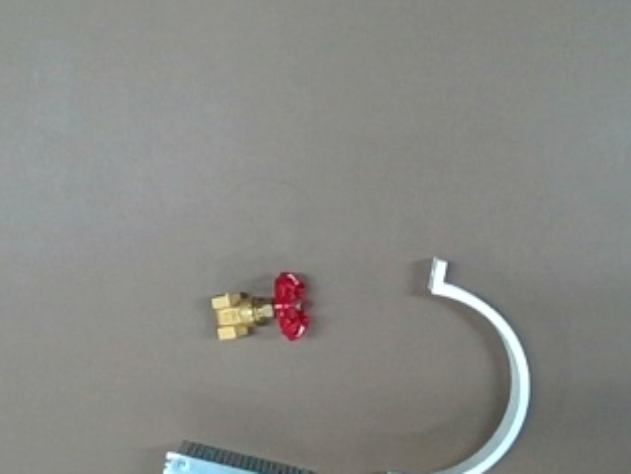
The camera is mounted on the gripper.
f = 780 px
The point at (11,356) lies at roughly 62.1 cm from the camera.
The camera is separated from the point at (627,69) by 61.7 cm.
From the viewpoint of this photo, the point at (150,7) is 61.4 cm away.
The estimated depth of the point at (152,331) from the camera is 62.1 cm.
